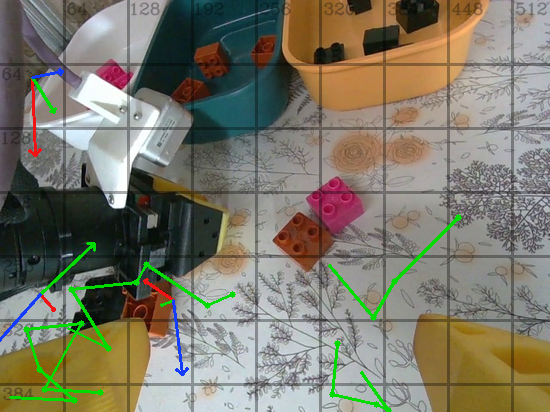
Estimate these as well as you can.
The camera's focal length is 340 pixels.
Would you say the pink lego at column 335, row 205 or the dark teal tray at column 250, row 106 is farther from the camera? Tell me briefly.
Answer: That's the dark teal tray.
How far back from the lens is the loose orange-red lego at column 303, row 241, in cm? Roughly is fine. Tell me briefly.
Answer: The loose orange-red lego at column 303, row 241 sits about 25 cm away.
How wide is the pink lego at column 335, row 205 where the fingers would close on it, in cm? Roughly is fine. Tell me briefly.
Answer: Probably around 3 cm.
